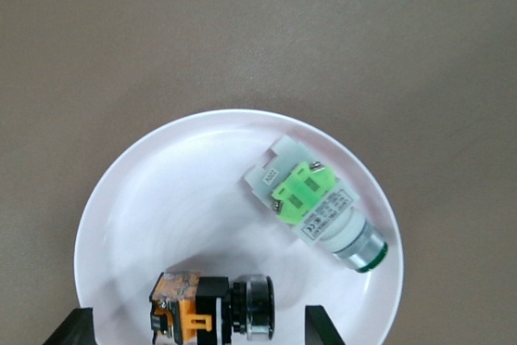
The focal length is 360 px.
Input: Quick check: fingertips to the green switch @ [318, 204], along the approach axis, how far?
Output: 2.2 centimetres
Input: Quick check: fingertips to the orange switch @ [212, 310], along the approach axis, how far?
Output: 2.3 centimetres
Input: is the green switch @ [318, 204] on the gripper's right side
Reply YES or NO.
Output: YES
